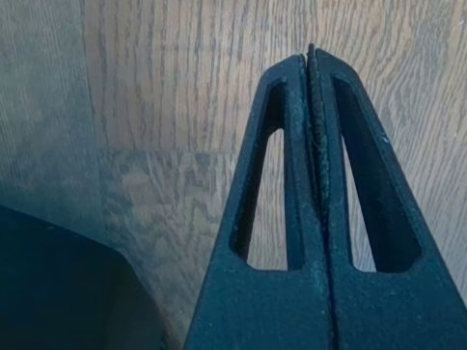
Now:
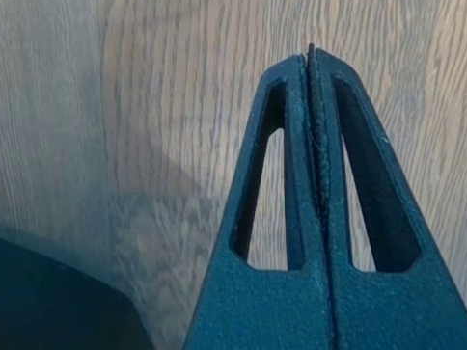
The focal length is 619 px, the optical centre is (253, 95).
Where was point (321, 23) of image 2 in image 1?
out of view
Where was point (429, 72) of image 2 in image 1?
[455, 24]
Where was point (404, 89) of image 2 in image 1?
[425, 42]
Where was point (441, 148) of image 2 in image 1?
[461, 104]
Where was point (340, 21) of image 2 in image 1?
out of view
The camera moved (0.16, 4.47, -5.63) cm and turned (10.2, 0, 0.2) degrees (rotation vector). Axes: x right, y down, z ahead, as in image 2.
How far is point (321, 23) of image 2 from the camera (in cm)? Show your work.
Match in image 1: out of view, so can't triangulate
Depth ~ 47.1 cm
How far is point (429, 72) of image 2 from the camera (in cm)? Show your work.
Match in image 1: (455, 24)
Lens distortion: small
Without the rotation = (455, 24) rotated by (-10.2, 0, -0.2) degrees = (454, 134)
Parallax in y = 134 - 72 = 62 px
Pixels from centre = 134 - 95 = 39 px
Depth = (focal length * move down - pixels from centre * move ahead) / parallax = (619 * 4.47 - 39 * (-5.63)) / 62 = (2766.93 - (-219.57)) / 62 = 2986.5 / 62 = 48.2 cm
